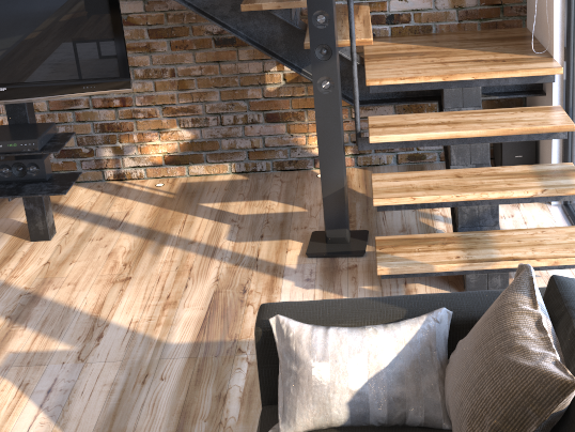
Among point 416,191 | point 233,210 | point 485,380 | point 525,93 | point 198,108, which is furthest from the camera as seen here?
point 198,108

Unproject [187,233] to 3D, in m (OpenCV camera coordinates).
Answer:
(-0.48, 0.08, 4.66)

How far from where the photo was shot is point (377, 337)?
2.41m

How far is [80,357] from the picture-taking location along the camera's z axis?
3.64 meters

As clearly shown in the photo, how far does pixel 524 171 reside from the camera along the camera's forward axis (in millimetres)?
4021

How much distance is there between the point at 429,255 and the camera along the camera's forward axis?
3.77 meters

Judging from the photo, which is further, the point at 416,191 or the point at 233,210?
the point at 233,210

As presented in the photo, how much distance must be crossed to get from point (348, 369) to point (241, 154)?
10.1 feet

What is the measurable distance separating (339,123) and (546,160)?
1212 millimetres

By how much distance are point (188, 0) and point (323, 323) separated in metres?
2.49

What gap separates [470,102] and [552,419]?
2504mm

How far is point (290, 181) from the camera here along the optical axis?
205 inches

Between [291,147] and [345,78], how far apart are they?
758 mm

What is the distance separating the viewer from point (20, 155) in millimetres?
4510

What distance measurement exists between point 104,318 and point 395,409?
1.85 m

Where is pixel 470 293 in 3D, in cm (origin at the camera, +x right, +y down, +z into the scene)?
(51, 21, 260)

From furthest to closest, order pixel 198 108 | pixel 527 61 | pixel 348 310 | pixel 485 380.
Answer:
pixel 198 108 > pixel 527 61 > pixel 348 310 > pixel 485 380

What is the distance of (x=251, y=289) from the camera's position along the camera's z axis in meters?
4.04

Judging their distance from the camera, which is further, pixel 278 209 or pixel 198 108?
pixel 198 108

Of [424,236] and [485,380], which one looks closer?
[485,380]

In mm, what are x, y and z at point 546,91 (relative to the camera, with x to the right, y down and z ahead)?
(1263, -606, 4539)

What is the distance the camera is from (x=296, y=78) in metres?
5.15

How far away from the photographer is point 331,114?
409 centimetres
